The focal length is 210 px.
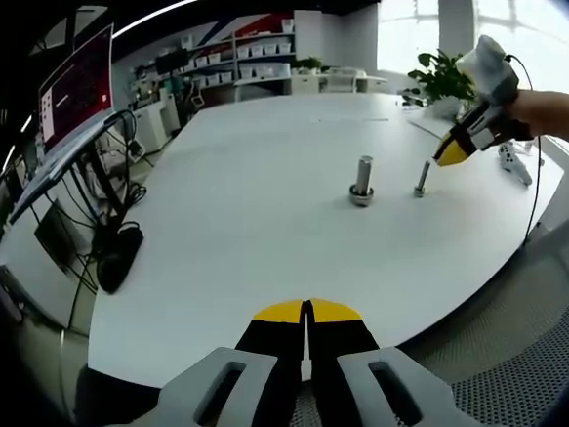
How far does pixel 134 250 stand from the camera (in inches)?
9.38

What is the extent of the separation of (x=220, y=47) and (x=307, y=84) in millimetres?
3114

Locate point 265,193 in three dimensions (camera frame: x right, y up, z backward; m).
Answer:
(-0.029, 0.030, -0.318)

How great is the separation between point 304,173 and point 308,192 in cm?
5.9

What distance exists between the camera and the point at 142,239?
0.261 meters

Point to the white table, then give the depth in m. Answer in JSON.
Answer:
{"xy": [252, 215], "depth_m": 0.283}

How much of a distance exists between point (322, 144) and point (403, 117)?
46.1cm

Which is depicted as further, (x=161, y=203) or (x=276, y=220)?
(x=161, y=203)

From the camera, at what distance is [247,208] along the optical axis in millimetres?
295

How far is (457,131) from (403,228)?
17.3 cm

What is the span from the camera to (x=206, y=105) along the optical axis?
13.212ft

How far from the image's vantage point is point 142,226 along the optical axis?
289mm

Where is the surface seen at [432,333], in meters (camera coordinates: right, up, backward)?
(0.140, -0.119, -0.136)

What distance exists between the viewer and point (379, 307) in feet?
0.544

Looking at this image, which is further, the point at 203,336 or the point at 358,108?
the point at 358,108

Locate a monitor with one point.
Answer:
[74,88]

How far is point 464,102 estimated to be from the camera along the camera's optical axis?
599mm

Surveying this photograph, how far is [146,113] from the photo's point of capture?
239.1 cm

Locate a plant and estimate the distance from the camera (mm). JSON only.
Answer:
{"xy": [447, 73], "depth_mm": 554}

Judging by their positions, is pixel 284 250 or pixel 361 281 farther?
pixel 284 250
